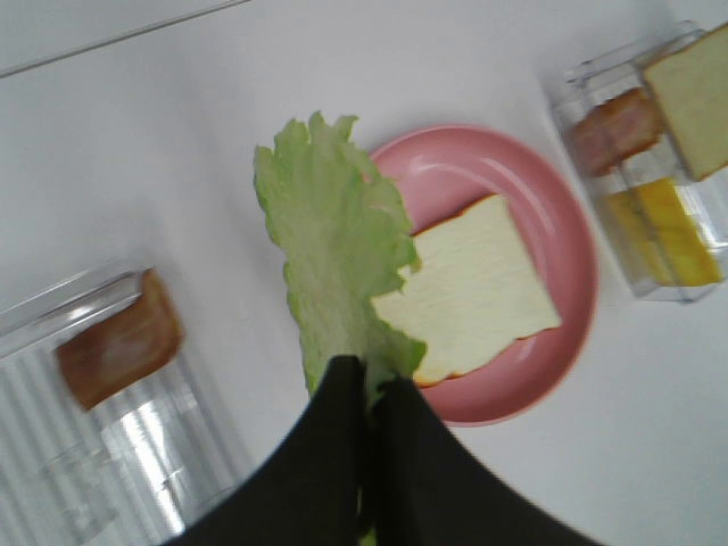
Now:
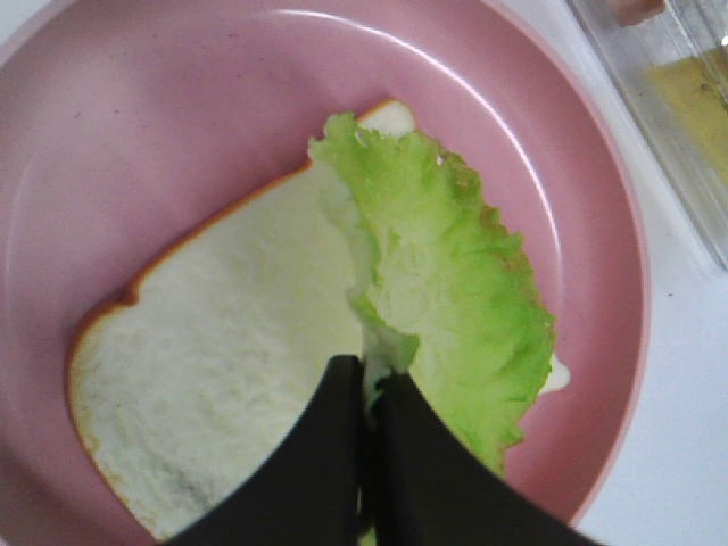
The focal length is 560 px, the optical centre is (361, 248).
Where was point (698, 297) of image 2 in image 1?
[626, 308]
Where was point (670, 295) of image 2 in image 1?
[610, 306]
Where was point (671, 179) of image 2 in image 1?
[614, 249]
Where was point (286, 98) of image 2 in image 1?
[450, 183]
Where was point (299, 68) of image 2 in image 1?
[458, 172]
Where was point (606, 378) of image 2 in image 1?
[579, 326]
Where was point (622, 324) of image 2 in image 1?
[587, 302]
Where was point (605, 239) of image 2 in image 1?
[582, 264]
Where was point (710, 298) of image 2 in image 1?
[631, 310]
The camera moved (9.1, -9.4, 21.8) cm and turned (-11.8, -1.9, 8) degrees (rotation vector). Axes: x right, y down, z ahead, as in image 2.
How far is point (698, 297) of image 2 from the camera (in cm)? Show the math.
Match in image 1: (626, 308)
Lens distortion: small
Without the rotation = (626, 308) rotated by (11.8, 1.9, -8) degrees = (649, 153)
Parallax in y = 153 − 297 = -144 px
Pixels from centre = 153 − 248 = -95 px
Depth = (focal length × move down − pixels from centre × move ahead) / parallax = (560 × (-9.4) − (-95) × 21.8) / (-144) = (-5264 − (-2071)) / (-144) = -3193 / (-144) = 22.2 cm
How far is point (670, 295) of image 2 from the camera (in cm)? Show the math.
Match in image 1: (610, 306)
Lens distortion: small
Without the rotation = (610, 306) rotated by (11.8, 1.9, -8) degrees = (632, 153)
Parallax in y = 153 − 295 = -142 px
Pixels from centre = 153 − 248 = -95 px
Depth = (focal length × move down − pixels from centre × move ahead) / parallax = (560 × (-9.4) − (-95) × 21.8) / (-142) = (-5264 − (-2071)) / (-142) = -3193 / (-142) = 22.5 cm
